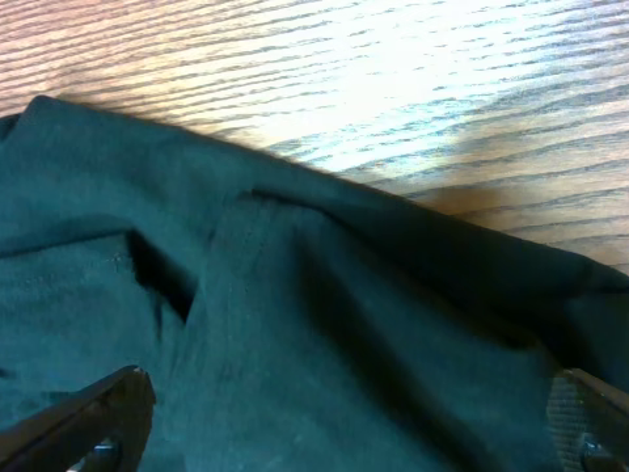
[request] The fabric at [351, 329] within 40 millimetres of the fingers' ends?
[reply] no
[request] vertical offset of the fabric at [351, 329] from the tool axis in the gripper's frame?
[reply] down by 36 millimetres
